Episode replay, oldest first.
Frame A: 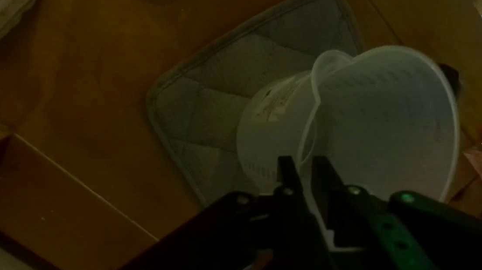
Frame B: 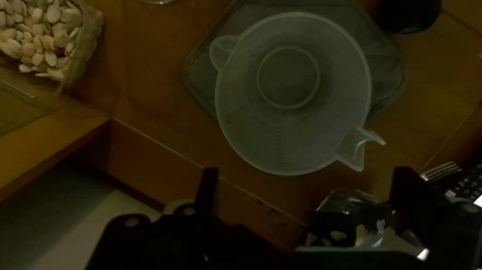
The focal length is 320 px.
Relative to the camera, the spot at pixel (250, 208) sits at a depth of 45cm.
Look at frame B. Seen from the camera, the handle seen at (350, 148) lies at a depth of 30cm.
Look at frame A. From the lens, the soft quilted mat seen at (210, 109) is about 30cm away.
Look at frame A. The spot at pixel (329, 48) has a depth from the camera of 30cm.
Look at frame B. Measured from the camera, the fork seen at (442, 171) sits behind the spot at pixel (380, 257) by 30cm.
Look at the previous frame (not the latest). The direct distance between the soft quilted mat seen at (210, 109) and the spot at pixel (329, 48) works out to 12cm.
